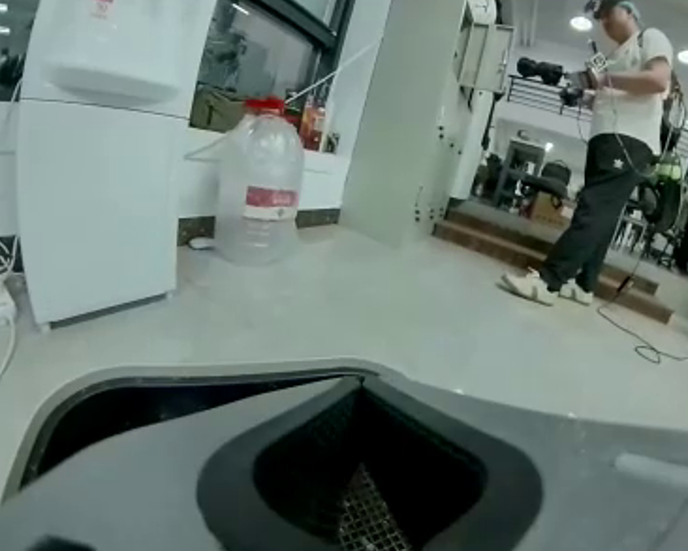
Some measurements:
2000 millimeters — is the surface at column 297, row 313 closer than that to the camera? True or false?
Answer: True
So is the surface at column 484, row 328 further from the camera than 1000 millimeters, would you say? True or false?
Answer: False
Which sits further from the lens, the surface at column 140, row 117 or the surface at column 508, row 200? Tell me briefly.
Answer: The surface at column 508, row 200, by depth.
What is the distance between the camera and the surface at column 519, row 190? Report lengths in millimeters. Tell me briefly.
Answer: Its depth is about 2520 millimeters.
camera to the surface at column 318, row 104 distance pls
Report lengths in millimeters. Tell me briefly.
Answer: Close to 1284 millimeters.
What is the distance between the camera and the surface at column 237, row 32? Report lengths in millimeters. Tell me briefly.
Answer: The surface at column 237, row 32 sits about 983 millimeters away.
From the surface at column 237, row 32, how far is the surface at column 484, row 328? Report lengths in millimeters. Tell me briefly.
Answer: It's about 1576 millimeters.
